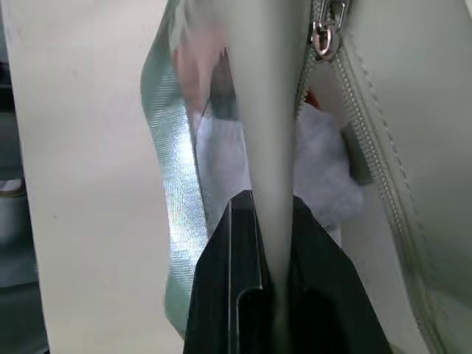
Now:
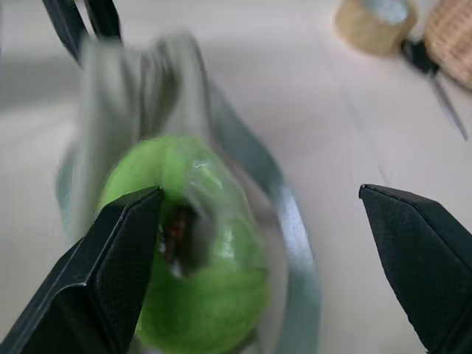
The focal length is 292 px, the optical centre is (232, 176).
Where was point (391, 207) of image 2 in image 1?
on the gripper
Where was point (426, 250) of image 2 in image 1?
on the gripper
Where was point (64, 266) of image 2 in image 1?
on the gripper
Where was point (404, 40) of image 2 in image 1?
out of view
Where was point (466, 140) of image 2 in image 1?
out of view
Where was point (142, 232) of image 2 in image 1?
on the gripper
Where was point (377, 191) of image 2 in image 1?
on the gripper
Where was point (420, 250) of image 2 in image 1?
on the gripper
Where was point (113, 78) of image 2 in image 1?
out of view
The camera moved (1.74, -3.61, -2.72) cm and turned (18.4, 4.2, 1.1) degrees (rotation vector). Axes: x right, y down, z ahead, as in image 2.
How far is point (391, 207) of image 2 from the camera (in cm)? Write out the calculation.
Match in image 1: it moves with the camera, so can't triangulate
Depth ≈ 8.4 cm
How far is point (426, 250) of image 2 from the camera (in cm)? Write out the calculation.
Match in image 1: it moves with the camera, so can't triangulate
Depth ≈ 6.8 cm
